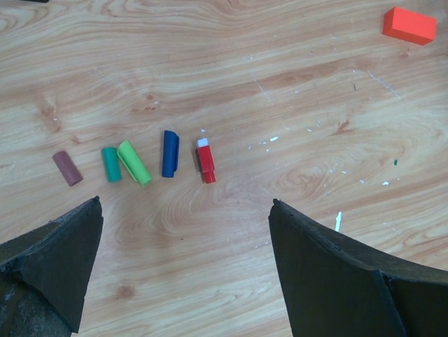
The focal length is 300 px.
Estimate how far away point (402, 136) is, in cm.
31.3
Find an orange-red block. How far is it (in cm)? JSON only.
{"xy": [410, 27], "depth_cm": 31.2}
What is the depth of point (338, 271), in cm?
8.3
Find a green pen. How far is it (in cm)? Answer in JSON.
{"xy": [127, 154], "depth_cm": 26.7}
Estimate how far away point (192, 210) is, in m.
0.280
